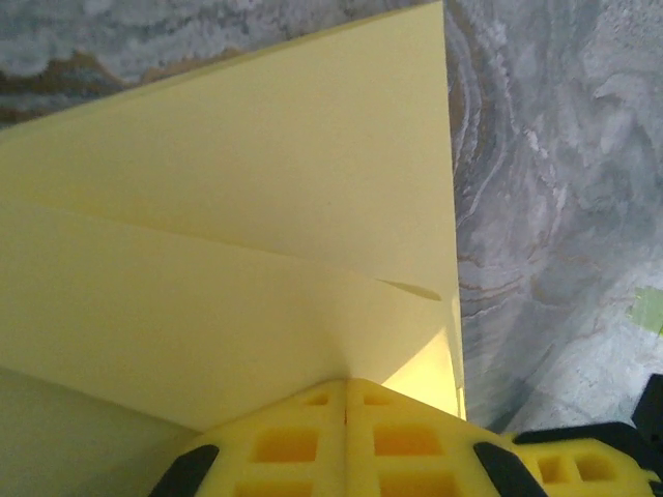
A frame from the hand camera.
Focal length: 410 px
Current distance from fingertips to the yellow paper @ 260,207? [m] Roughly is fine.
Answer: 0.05 meters
